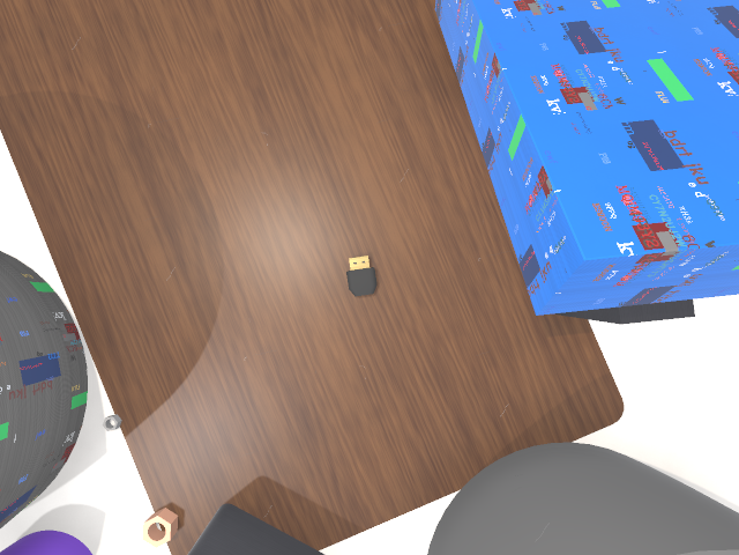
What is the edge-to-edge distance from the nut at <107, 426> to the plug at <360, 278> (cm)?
19.2

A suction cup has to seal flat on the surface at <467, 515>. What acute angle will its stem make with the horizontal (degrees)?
5

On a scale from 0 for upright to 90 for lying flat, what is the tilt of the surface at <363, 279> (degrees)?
90

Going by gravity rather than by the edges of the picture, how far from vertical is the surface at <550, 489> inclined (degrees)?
4

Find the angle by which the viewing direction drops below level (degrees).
89

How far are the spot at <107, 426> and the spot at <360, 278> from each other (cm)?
21.2

